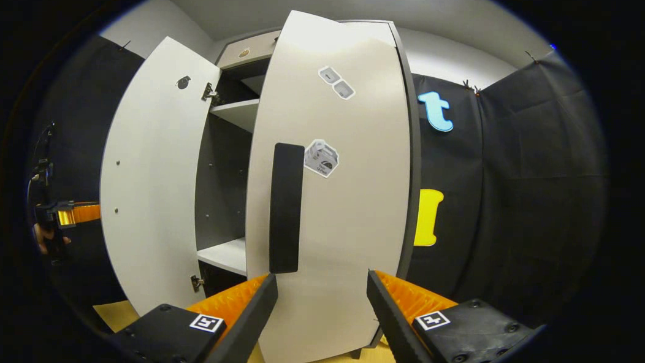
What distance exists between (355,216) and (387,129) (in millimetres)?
173

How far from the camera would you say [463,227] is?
0.803 m

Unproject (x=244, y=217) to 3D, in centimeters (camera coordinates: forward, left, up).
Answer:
(67.4, 28.7, -14.9)

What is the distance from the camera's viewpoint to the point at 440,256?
2.671 ft

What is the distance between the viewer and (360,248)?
29.6 cm

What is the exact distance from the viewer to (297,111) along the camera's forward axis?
29.0 cm

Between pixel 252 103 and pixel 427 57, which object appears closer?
pixel 252 103

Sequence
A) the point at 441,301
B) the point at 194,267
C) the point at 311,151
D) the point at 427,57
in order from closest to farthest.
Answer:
the point at 441,301
the point at 311,151
the point at 194,267
the point at 427,57

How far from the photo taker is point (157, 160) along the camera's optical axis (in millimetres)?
307

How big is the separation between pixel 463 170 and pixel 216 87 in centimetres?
112.9

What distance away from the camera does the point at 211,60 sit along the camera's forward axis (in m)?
0.449

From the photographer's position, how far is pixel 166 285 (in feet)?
0.953

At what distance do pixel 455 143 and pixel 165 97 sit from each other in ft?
3.874

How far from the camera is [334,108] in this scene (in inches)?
11.80

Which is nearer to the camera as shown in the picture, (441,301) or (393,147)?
(441,301)

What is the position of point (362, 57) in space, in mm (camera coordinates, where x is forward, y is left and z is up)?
(315, -82, 284)

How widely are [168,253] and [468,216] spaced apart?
4.002ft

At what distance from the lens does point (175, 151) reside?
13.93 inches

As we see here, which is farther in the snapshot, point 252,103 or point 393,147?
point 252,103

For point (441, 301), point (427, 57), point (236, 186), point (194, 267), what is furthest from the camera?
point (427, 57)

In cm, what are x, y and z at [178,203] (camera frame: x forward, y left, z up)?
(37.2, 34.1, -5.6)

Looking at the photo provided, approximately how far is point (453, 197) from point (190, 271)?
1.121 metres

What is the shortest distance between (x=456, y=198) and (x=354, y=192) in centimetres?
82.6
